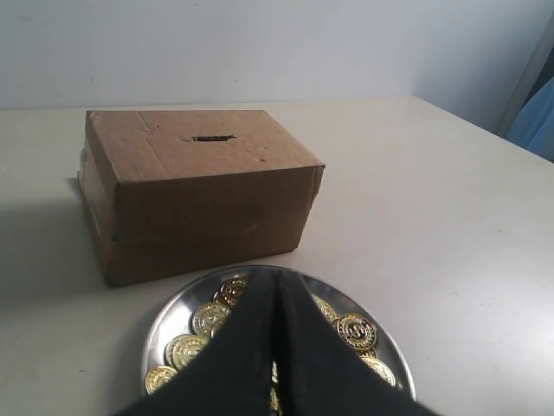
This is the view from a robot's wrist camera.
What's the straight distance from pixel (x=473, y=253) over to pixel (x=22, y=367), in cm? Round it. 48
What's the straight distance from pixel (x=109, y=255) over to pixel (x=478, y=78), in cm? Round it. 126
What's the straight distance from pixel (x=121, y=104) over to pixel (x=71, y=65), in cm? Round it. 10
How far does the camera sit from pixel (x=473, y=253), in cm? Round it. 53
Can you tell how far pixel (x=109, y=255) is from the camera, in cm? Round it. 34
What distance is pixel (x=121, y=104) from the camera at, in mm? 694
